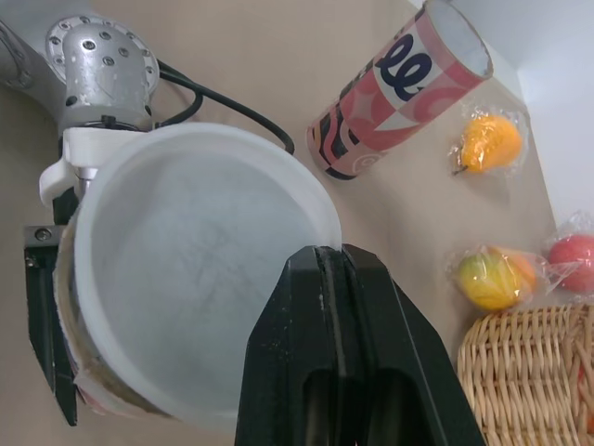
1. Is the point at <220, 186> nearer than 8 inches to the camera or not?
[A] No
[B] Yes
B
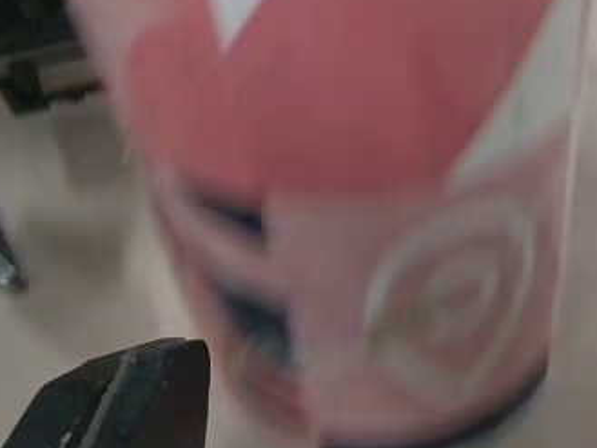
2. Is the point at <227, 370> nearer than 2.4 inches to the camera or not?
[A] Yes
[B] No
B
